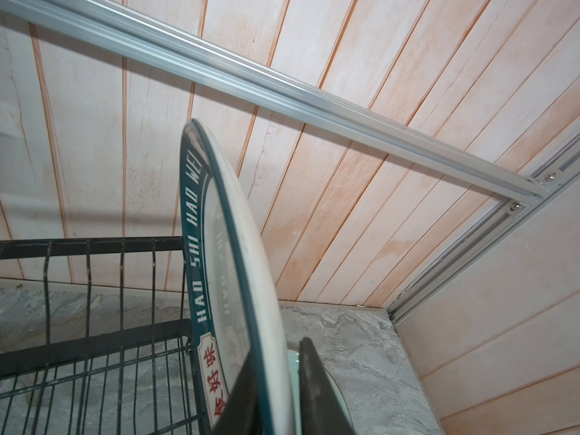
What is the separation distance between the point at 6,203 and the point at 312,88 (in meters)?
0.416

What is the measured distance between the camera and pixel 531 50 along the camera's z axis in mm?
311

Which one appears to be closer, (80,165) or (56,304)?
(80,165)

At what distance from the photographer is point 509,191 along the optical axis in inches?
15.66

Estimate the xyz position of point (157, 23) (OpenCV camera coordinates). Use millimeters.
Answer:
(-117, -162, 209)

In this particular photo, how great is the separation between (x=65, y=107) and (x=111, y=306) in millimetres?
284

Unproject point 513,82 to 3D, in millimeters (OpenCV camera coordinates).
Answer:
(296, -168, 332)

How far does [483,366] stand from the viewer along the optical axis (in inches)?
19.00

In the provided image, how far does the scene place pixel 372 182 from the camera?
0.400 metres

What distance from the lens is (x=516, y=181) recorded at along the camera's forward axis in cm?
38.8

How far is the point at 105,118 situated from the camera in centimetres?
27.0

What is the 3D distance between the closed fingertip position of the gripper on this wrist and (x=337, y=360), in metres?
0.448

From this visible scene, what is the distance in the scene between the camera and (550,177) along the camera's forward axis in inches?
16.14

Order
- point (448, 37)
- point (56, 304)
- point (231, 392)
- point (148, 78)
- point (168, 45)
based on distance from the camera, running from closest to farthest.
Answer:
point (231, 392) < point (168, 45) < point (148, 78) < point (448, 37) < point (56, 304)

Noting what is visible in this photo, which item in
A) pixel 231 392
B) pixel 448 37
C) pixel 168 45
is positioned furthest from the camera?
pixel 448 37

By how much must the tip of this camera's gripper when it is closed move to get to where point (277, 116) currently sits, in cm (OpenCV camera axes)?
(-1.2, -17.0, 21.3)

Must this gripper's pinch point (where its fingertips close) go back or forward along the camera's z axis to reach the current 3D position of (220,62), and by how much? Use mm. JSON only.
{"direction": "forward", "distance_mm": 127}

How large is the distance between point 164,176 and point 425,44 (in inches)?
14.16

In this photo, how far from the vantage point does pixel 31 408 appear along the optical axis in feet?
0.913

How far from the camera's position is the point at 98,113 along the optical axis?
0.265 metres

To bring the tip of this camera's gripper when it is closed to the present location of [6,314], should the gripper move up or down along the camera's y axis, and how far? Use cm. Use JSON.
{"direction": "down", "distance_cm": 7.8}

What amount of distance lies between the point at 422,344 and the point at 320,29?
2.108ft

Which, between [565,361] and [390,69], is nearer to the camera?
[390,69]

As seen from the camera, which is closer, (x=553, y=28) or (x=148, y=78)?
(x=148, y=78)

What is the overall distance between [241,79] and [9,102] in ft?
0.812

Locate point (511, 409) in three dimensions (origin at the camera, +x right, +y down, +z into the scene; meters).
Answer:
(0.380, 0.307, 0.439)

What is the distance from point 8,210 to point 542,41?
710 millimetres
